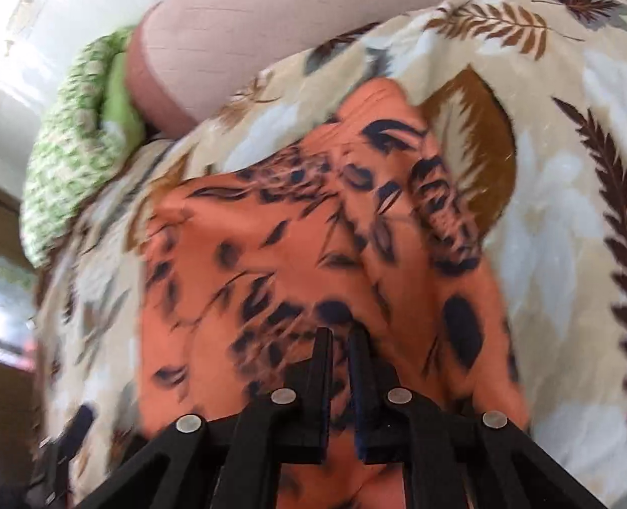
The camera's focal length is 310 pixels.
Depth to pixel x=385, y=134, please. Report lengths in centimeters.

16.2 cm

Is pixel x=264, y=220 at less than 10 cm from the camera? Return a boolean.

false

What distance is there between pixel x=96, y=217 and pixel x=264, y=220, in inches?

17.7 in

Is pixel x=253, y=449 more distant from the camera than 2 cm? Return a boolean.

true

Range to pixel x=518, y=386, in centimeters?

9.3 cm

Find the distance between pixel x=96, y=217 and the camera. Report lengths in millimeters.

453 mm

